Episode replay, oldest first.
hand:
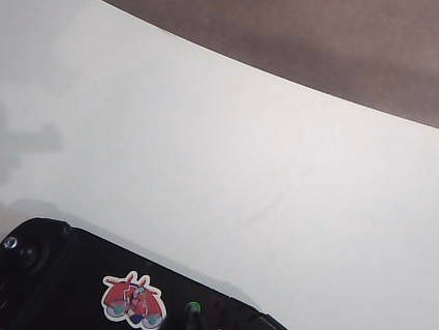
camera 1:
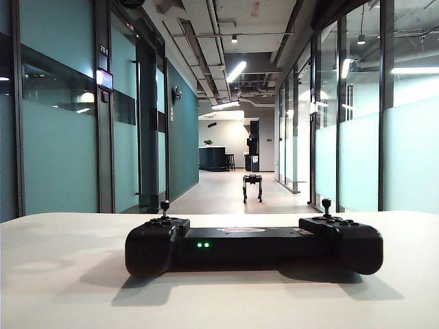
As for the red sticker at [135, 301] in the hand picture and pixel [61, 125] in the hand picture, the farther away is pixel [61, 125] in the hand picture.
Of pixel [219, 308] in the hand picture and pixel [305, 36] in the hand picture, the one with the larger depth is pixel [305, 36] in the hand picture.
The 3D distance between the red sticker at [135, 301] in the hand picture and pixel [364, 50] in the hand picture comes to 120.7 cm.
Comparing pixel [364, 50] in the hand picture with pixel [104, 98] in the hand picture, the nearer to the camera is pixel [104, 98] in the hand picture.
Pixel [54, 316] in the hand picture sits 30.5 cm from the camera.
